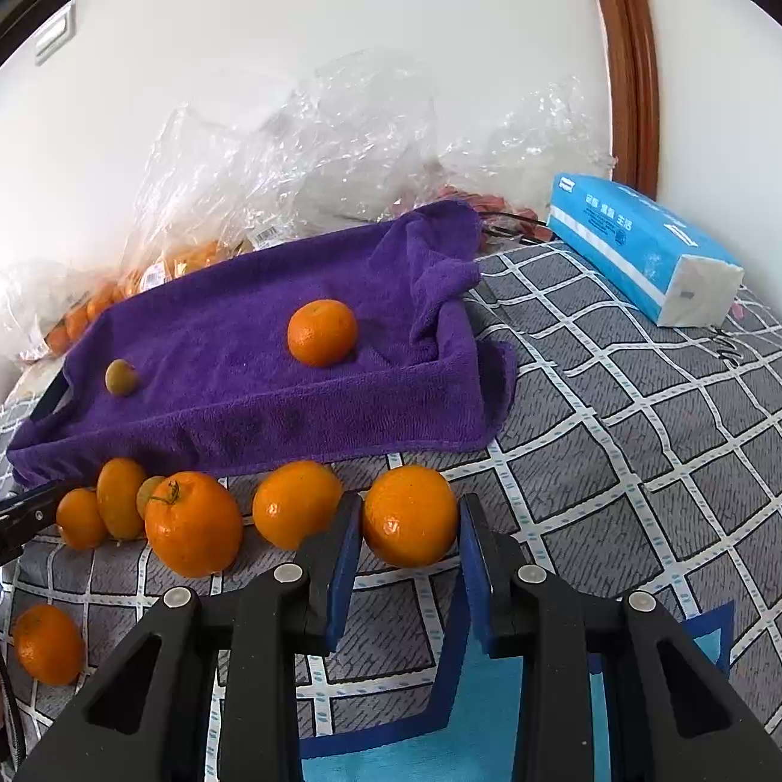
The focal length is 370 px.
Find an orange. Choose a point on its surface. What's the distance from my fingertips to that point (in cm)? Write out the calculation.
Where the fingertips would meet: pixel (412, 511), depth ≈ 12.9 cm
Orange: pixel (411, 517), depth ≈ 10.1 cm
Ahead = object depth - fingertip depth = 10.1 - 12.9 = -2.8 cm
Right of the fingertips ≈ -0.1 cm
Down from the fingertips ≈ -0.6 cm
Straight-line distance = √(ahead² + right² + down²) = √((-2.8)² + (-0.1)² + (-0.6)²) = 2.9 cm
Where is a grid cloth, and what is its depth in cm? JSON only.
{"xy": [698, 468], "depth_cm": 12.4}
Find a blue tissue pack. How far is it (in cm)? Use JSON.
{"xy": [661, 261], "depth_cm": 17.0}
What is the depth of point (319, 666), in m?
0.099
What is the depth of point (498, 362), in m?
0.174
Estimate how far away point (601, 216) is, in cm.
21.5
